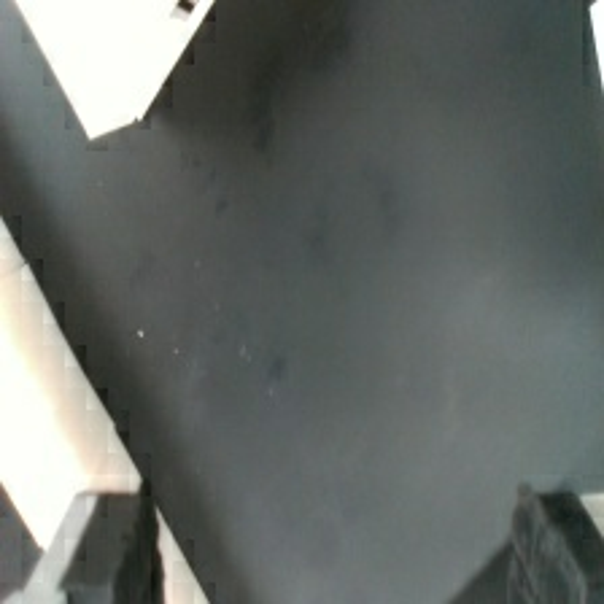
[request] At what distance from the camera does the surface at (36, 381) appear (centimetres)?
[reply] Estimated at 15.5 cm.
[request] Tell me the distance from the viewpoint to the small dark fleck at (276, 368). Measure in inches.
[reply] Approximately 7.1 in.
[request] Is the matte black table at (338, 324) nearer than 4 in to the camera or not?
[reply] No.
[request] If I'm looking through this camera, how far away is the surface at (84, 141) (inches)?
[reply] Maybe 6.4 in.
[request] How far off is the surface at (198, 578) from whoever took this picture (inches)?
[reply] That's 7.7 in.
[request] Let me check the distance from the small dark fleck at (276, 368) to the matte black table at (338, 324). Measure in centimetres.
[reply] Best guess: 2.8 cm.
